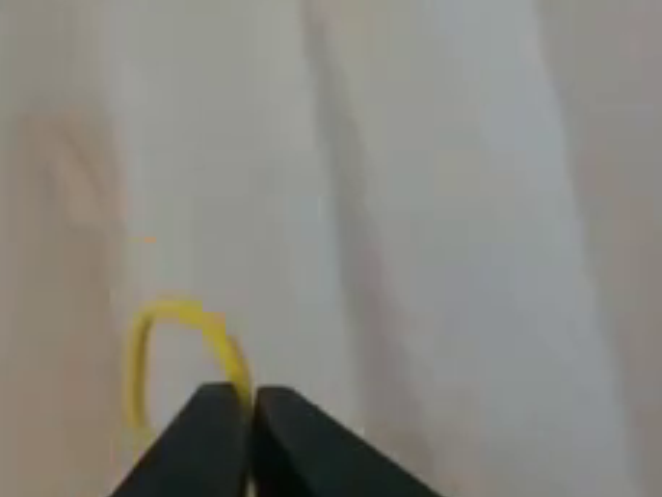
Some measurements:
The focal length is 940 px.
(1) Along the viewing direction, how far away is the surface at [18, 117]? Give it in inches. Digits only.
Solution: 8.0
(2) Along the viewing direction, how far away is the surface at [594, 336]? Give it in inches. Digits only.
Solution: 7.3
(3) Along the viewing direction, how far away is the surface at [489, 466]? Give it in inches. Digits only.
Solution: 7.1
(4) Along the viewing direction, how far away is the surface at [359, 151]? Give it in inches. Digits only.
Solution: 7.7
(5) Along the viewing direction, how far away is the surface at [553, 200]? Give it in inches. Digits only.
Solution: 7.5
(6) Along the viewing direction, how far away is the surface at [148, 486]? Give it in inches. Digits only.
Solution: 3.0
